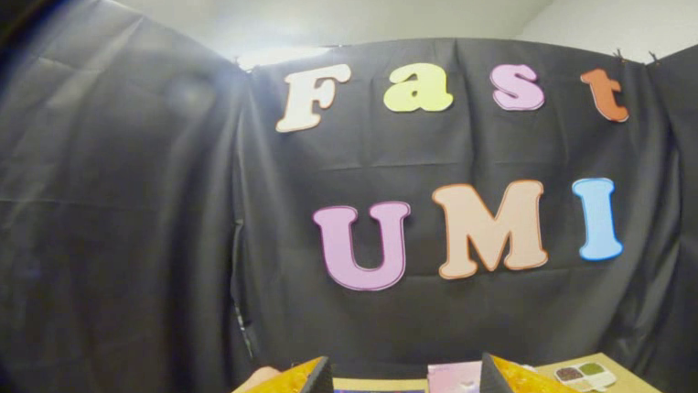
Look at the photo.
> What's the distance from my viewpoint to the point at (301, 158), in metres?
About 1.082 metres.
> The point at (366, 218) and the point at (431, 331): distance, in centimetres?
roughly 46.3 centimetres
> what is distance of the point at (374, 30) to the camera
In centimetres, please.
About 140.7 centimetres from the camera.
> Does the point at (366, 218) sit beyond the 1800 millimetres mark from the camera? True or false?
False.
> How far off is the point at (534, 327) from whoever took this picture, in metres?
I'd say 0.722 metres.
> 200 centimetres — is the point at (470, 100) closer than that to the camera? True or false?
True.
